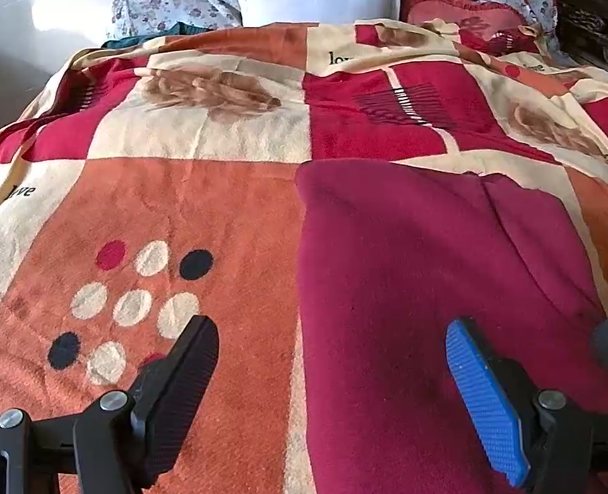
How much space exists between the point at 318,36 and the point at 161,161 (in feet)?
1.239

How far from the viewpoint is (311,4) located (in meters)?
0.780

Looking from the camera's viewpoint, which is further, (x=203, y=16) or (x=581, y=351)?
(x=203, y=16)

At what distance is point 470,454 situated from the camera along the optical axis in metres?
0.129

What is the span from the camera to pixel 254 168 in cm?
36.7

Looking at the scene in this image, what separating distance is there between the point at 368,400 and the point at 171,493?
5.19 inches

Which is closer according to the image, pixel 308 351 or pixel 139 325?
pixel 308 351

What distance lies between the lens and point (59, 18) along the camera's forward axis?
107.8 centimetres

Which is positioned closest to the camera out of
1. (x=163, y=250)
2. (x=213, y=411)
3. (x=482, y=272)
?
(x=482, y=272)

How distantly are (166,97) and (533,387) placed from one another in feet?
1.637

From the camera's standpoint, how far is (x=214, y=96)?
0.459 m

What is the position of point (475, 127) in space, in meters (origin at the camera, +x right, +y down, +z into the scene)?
(0.204, -0.141, 0.417)

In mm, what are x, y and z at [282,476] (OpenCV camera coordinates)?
(-14, 129, 192)

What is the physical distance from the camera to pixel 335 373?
6.70 inches

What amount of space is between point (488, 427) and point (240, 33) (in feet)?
2.166

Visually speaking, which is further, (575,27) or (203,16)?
(575,27)

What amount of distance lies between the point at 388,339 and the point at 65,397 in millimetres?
220

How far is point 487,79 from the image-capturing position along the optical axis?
0.506 m

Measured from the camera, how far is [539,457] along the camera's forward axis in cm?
5.7

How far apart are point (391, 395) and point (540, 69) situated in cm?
92.0

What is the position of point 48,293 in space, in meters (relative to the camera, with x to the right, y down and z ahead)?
(-0.220, 0.043, 0.280)

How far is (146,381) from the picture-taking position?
82 mm

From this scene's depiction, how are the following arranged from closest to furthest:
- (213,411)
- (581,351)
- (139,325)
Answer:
1. (581,351)
2. (213,411)
3. (139,325)
